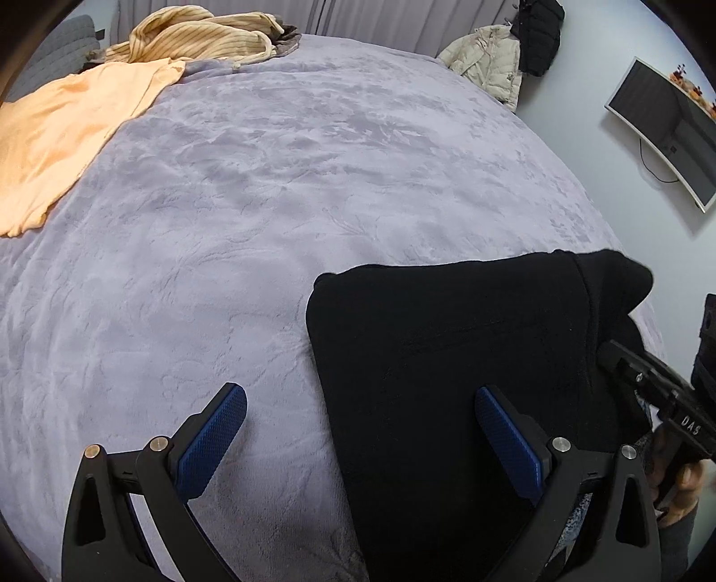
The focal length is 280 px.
[request] Camera distance of pixel (379, 121)?
[reply] 32.8 centimeters
[request] how much further back is pixel (549, 319) compared to pixel (408, 509)
[reply] 4.8 centimeters
[request] From where this photo was taken, how far away is pixel (439, 511)?
[reply] 8.9 centimeters
[request] camera to pixel (344, 535) distance pls
[reply] 10.6 centimeters
[request] Does pixel (278, 224) or pixel (388, 495) sit farther from the camera?
[reply] Pixel (278, 224)
[request] Between pixel (549, 319) and pixel (408, 509), what's the distance?
[reply] 13.0 centimeters
[request] From pixel (344, 535), how far is pixel (278, 224)?
[reply] 21.4 centimeters
